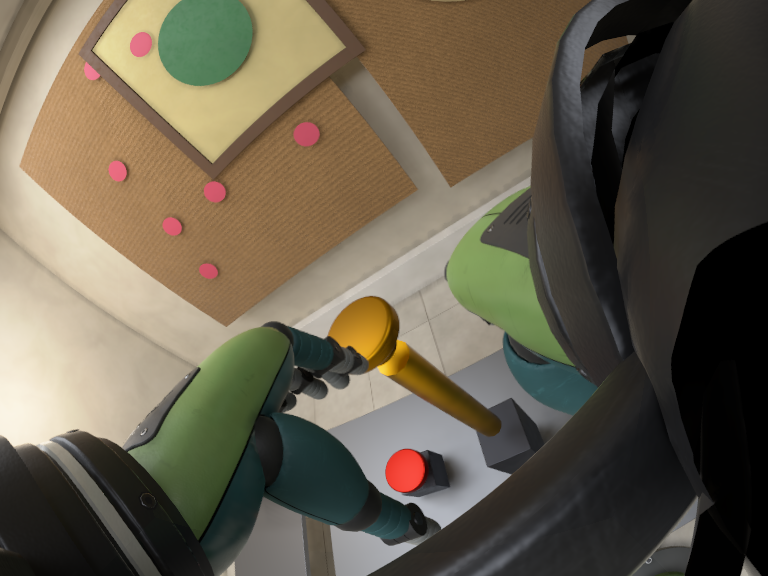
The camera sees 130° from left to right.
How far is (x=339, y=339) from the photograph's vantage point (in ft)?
0.901

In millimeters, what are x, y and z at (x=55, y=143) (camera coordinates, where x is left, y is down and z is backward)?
(1769, -778, -1087)

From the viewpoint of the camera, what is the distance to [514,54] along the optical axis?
126.8cm

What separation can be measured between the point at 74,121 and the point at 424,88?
5.876 feet

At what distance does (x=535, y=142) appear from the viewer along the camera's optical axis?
34 mm

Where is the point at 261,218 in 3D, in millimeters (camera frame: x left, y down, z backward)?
(653, -371, -1703)

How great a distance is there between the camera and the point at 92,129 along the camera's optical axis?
3.699ft

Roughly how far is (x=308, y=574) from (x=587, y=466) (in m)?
1.738

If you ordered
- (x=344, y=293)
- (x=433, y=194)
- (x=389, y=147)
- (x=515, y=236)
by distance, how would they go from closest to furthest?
(x=515, y=236), (x=389, y=147), (x=433, y=194), (x=344, y=293)

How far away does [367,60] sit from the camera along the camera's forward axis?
124.3 centimetres

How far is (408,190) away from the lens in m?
1.732

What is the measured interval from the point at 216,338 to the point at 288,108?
1971mm

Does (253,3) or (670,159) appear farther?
(253,3)

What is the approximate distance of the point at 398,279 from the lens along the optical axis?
223.9 centimetres

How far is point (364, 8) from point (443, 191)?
1151mm

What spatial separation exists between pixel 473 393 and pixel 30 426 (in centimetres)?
257.4

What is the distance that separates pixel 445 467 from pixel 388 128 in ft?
5.168

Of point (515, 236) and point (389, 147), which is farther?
point (389, 147)

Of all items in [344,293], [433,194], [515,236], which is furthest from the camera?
[344,293]

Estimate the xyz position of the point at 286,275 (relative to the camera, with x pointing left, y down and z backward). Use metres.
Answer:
(0.590, -0.076, -1.994)

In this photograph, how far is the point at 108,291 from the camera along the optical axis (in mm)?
2020

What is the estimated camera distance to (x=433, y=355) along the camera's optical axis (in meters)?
1.964

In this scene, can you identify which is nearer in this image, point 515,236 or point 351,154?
point 515,236
